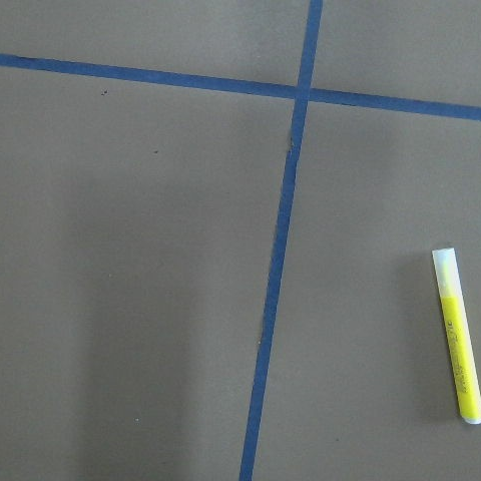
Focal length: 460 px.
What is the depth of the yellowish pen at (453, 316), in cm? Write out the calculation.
True size ≈ 13.4 cm
Edges: (442, 249), (473, 423)
Size in pixels = √((473 − 442)² + (423 − 249)²) = 177 px
Distance = focal length × true size ÷ size in pixels = 460 × 13.4 ÷ 177 = 34.8 cm
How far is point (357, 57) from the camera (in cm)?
36.4
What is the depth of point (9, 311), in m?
0.386
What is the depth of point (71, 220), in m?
0.382
